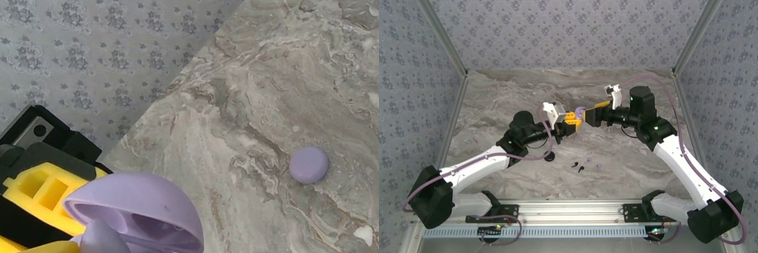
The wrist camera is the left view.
open gripper how much for the lilac blob at (x=308, y=164) in cm? Format: JSON -> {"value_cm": 4.9}
depth from camera for the lilac blob at (x=308, y=164)
Give it in cm. Format: JSON -> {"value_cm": 42.9}
